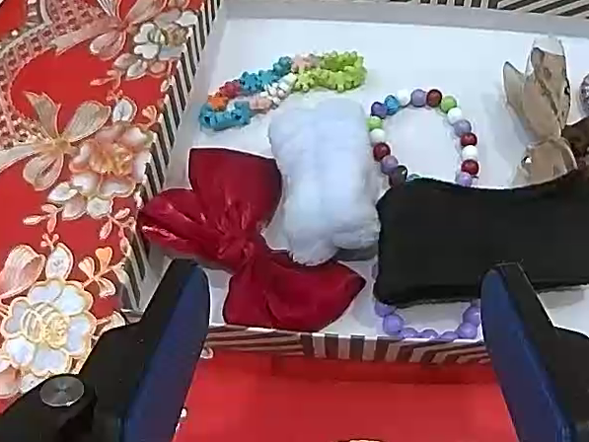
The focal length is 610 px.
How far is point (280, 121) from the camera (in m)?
0.30
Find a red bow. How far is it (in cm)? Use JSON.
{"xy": [215, 224], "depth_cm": 27.2}
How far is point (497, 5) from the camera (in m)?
0.38
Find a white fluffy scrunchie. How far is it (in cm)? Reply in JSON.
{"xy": [320, 139], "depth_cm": 28.0}
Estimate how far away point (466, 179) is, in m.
0.31
